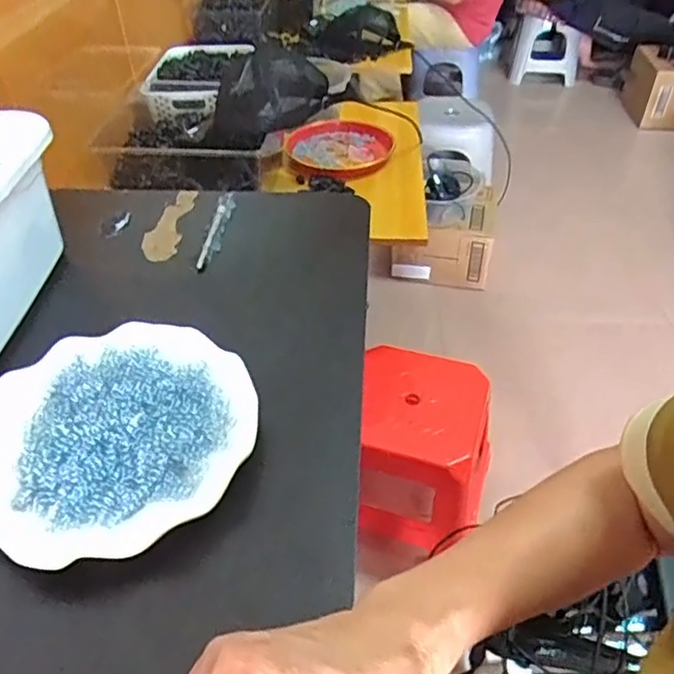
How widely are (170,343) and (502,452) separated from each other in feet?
4.85

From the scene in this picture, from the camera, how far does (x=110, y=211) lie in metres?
0.62

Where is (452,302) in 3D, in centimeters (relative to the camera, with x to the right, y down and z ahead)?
(31.3, -9.3, 166.4)

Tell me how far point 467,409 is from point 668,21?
2137mm

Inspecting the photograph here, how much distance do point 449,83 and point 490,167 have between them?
29.97 inches

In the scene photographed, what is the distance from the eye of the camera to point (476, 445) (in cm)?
97.8

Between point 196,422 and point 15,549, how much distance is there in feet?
0.40

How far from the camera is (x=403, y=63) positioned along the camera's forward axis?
60.02 inches

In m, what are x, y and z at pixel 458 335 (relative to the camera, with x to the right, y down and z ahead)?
(0.346, -0.005, 1.737)

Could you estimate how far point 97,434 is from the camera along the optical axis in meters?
0.39

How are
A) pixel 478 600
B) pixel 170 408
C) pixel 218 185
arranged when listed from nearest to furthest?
1. pixel 478 600
2. pixel 170 408
3. pixel 218 185

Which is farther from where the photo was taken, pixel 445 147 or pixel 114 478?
pixel 445 147

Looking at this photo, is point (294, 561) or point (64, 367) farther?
point (64, 367)

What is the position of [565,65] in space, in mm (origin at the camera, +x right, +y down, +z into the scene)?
(883, -1049, 2368)

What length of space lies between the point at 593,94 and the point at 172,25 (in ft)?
4.96

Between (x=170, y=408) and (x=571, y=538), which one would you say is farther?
(x=170, y=408)

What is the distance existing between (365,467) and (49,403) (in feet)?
2.13

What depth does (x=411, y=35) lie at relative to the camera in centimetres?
193.0

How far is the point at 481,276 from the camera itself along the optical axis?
62.35 inches

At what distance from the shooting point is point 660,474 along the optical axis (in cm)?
29.7

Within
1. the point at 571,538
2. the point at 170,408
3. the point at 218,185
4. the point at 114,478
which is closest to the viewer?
the point at 571,538

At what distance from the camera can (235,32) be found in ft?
4.85

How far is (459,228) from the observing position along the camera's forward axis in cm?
146.5
